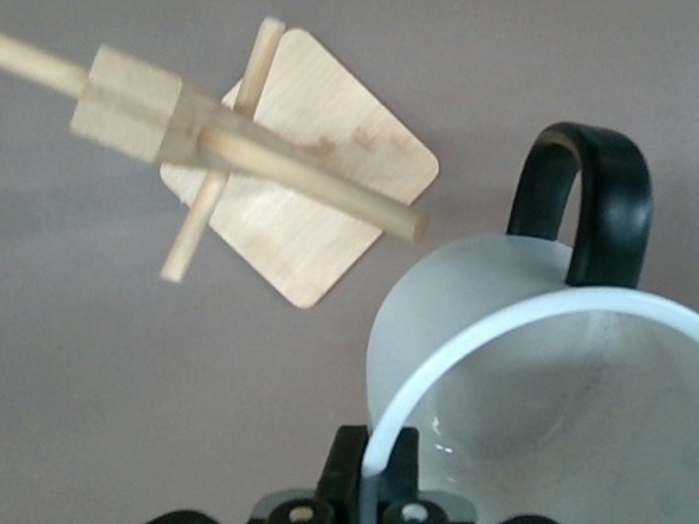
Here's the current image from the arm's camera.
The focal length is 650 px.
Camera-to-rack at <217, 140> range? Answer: ~20.7cm
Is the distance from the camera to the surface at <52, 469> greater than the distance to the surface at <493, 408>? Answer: yes
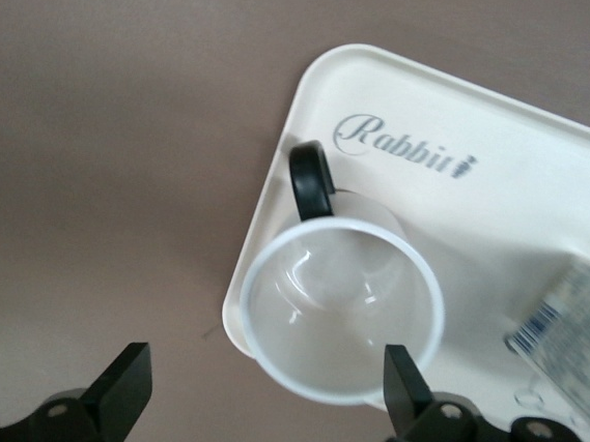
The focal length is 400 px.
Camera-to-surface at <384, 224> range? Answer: ~20.1cm
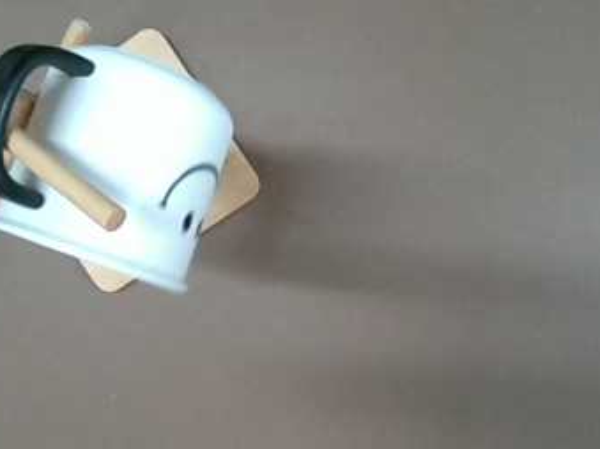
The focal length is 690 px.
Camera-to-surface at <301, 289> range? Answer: ~57.1cm
